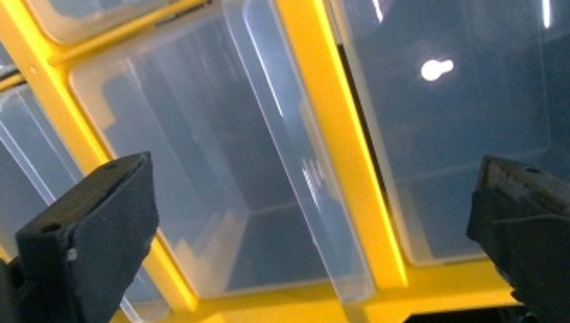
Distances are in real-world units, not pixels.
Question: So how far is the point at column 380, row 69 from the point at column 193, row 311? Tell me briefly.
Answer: ~13.3 cm

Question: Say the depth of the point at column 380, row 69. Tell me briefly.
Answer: I'd say 11.5 cm.

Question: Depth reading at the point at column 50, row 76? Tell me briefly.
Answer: Around 12.8 cm.

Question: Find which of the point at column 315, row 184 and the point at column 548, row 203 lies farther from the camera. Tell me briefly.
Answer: The point at column 315, row 184 lies farther out.

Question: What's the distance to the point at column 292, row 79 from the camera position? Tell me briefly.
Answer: It's 11.0 cm away.

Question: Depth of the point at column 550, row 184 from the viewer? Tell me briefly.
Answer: About 7.5 cm from the camera.

